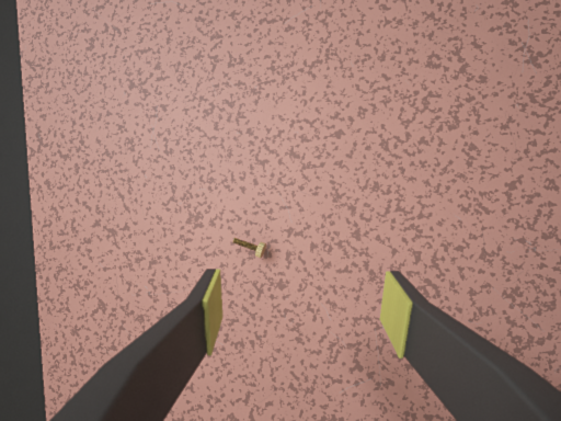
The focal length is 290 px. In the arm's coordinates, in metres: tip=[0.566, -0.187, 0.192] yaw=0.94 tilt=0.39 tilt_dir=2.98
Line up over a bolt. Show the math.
Bolt: pixel (251, 247)
Going straight down, the gripper lands at: (316, 265)
Gap right in the image ≈ -0.049 m
Gap up in the image ≈ 0.013 m
Image right, in the arm's axes = (cos(yaw), sin(yaw)) = (cos(0.94), sin(0.94)) = (0.590, 0.808)
Image up, in the arm's axes = (-sin(yaw), cos(yaw)) = (-0.808, 0.590)
Move = gap right × image right + gap up × image up = -0.049 × (0.590, 0.808) + 0.013 × (-0.808, 0.590) = (-0.039, -0.032) m
Target = tip + move = (0.566, -0.187) + (-0.039, -0.032) = (0.527, -0.219) m
Distance to move = √((-0.039)² + (-0.032)²) = 0.050 m
Lined up to begin with (within 0.02 m)? 0.050 ≥ 0.02, so no
